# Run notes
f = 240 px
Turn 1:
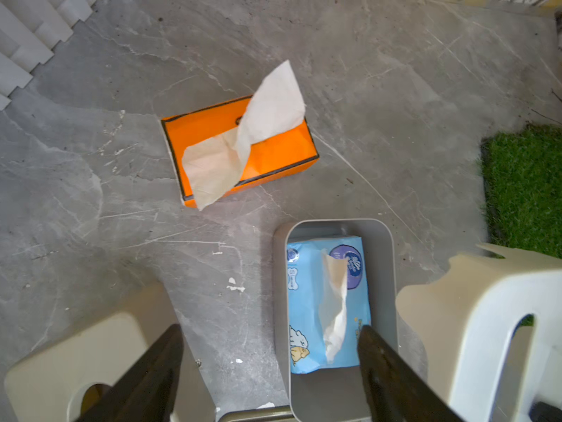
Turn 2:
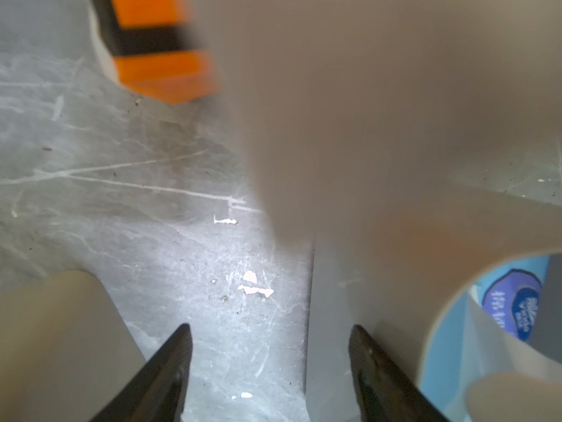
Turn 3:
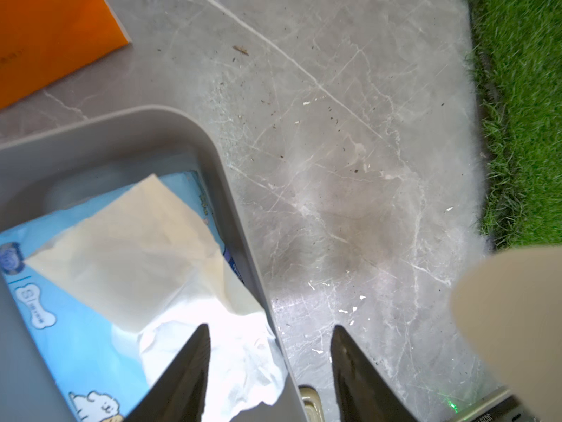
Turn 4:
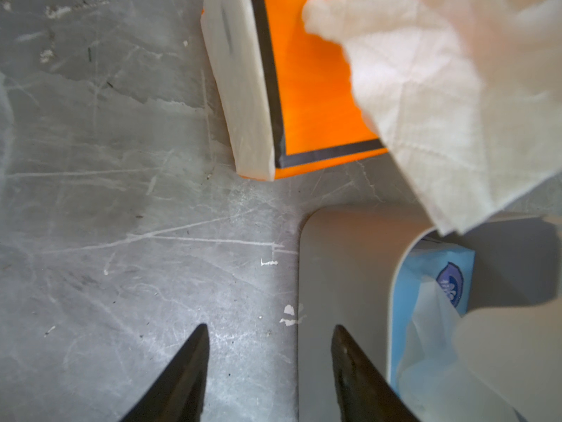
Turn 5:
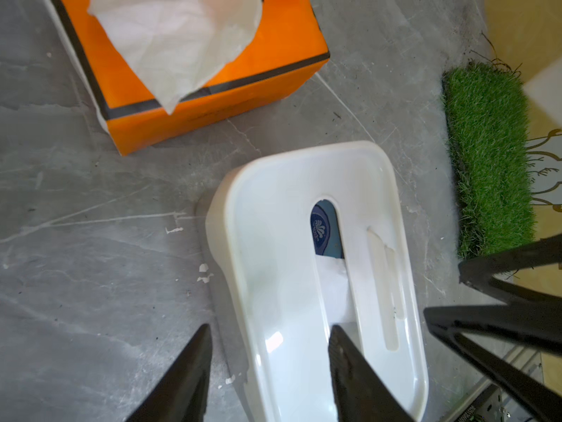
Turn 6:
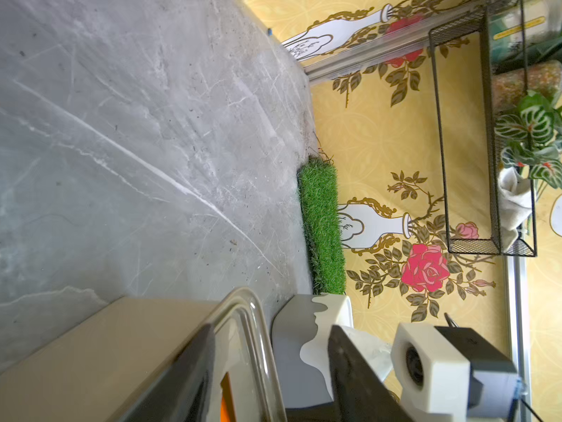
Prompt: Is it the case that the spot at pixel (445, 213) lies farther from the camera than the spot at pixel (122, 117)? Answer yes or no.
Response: yes

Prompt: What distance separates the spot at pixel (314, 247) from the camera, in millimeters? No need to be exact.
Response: 488 mm

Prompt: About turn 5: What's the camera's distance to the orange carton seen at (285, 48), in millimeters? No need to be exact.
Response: 148 mm

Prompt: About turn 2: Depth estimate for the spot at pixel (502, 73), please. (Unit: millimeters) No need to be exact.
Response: 155 mm

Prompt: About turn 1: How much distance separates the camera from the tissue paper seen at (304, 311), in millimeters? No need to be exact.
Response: 260 mm

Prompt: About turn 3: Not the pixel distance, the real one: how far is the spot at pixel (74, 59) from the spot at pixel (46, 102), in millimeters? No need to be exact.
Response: 36 mm

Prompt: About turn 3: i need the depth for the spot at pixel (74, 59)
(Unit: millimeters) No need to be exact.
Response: 132 mm

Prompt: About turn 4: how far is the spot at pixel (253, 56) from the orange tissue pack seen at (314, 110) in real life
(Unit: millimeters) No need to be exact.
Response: 26 mm

